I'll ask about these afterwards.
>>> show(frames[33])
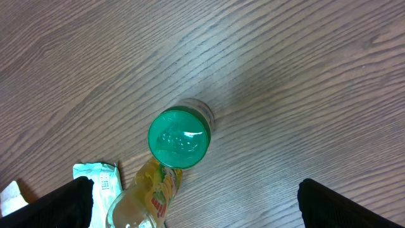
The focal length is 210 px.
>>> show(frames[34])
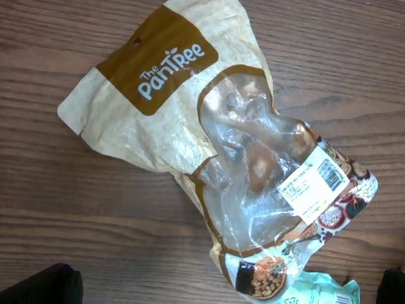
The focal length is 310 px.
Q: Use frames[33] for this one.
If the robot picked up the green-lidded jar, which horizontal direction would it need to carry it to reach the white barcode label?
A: left
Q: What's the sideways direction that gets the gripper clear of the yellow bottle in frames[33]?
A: right
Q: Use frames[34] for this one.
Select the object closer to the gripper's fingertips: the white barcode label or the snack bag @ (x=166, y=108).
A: the snack bag
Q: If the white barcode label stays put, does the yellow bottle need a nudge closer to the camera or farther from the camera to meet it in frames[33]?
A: farther
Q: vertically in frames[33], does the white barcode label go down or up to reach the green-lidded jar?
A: up
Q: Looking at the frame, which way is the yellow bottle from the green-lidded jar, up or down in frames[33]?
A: down
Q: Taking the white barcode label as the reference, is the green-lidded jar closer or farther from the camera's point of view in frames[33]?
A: closer
